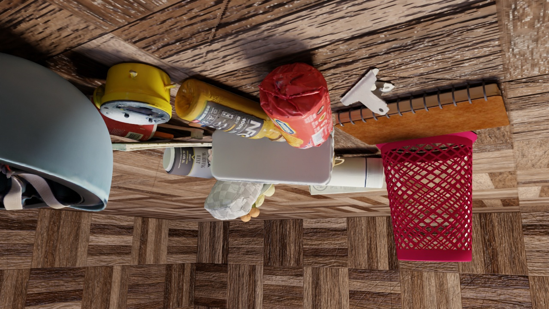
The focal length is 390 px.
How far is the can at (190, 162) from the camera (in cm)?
82.4
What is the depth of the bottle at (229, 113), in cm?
55.5
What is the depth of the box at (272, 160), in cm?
65.6
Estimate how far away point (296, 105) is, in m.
0.454
